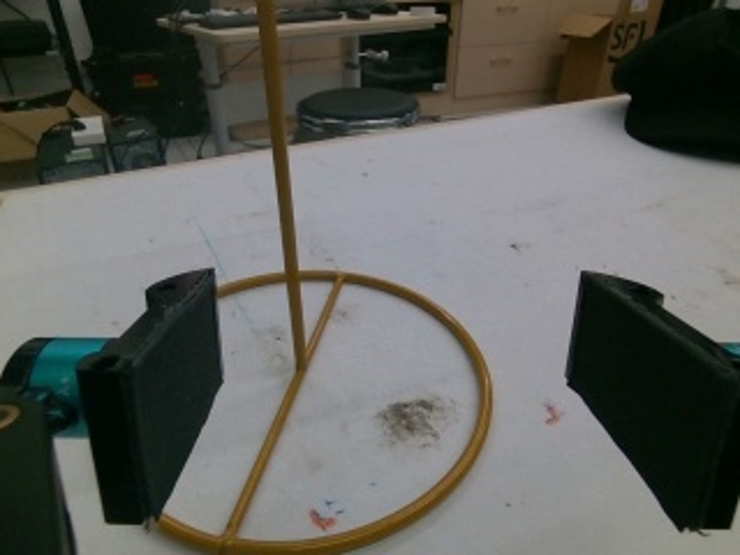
What's the distance to the spot at (121, 200) from the camera position? Tell me briefly.

Approximately 38.1 cm.

I'm wondering how far the spot at (459, 169) is from the spot at (121, 200). Tell me briefly.

approx 27.6 cm

In this picture, how far from the camera is the spot at (345, 70)? Tell me briefly.

It's roughly 202.0 cm from the lens.

